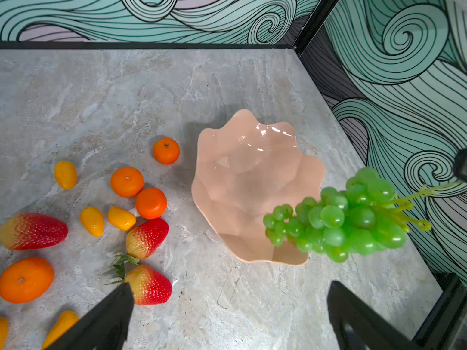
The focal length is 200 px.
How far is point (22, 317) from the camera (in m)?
0.223
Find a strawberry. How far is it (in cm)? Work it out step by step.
Position in the image: (149, 284)
Opposite edges: (139, 266), (158, 304)
Size in the image = √((158 - 139)² + (304 - 266)²) = 42 px
Real size ≈ 5.1 cm
Distance from the camera = focal length × real size / size in the image = 200 × 5.1 / 42 = 24.3 cm
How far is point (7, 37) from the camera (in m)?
0.342
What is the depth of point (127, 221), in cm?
27.7
